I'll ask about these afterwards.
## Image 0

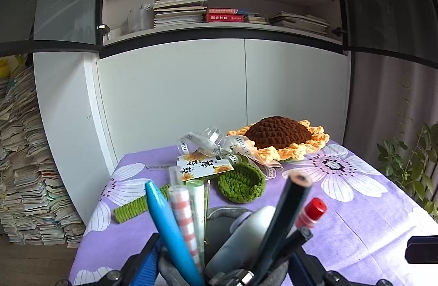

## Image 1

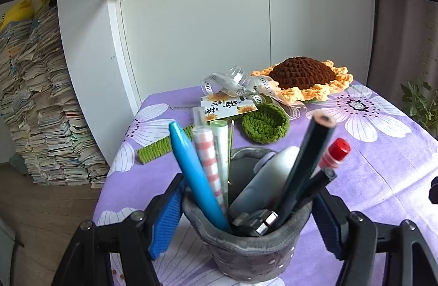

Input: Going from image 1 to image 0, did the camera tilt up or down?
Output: up
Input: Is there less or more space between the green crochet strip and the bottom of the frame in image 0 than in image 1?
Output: less
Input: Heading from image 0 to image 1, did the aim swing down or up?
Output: down
